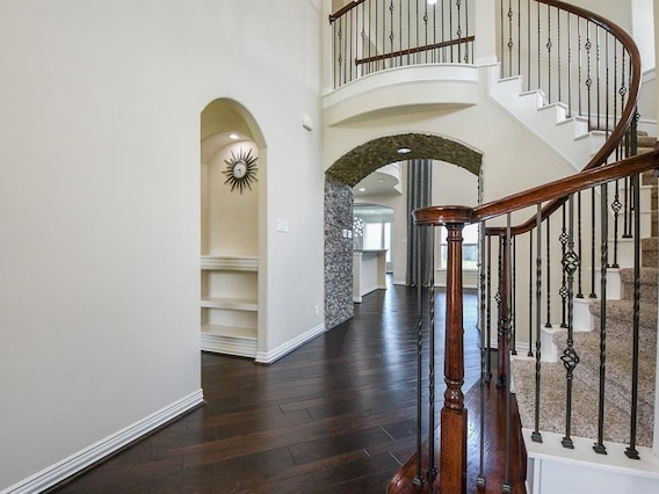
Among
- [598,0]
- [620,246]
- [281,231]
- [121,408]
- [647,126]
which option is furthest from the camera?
[598,0]

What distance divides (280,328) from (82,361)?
69.1 inches

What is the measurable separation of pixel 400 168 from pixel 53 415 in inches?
311

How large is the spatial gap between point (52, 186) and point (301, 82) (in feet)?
8.90

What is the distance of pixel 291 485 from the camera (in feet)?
4.65

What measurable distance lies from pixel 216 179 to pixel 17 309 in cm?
270

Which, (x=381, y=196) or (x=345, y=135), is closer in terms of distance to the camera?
(x=345, y=135)

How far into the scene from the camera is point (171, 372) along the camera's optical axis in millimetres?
1962

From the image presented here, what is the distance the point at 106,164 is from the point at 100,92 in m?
0.34

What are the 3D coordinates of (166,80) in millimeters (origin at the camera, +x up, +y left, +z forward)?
(984, 965, 1936)

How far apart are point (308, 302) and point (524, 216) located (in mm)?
2326

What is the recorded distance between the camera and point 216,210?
12.4 feet

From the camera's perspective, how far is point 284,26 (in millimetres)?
3172

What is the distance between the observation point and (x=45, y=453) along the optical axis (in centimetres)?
136

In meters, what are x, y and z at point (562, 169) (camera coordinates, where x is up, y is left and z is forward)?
(0.72, -2.16, 3.12)

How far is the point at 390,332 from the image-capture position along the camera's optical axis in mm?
4037

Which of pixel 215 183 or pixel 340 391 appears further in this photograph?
pixel 215 183

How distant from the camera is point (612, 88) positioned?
4.29 m

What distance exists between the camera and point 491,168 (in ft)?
11.0

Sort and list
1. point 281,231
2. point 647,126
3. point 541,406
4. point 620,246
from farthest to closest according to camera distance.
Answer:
1. point 647,126
2. point 281,231
3. point 620,246
4. point 541,406

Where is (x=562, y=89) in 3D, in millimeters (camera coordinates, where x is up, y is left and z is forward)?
(2122, -3131, 4539)

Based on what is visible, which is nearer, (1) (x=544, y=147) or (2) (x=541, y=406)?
(2) (x=541, y=406)

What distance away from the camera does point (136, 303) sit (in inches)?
69.1
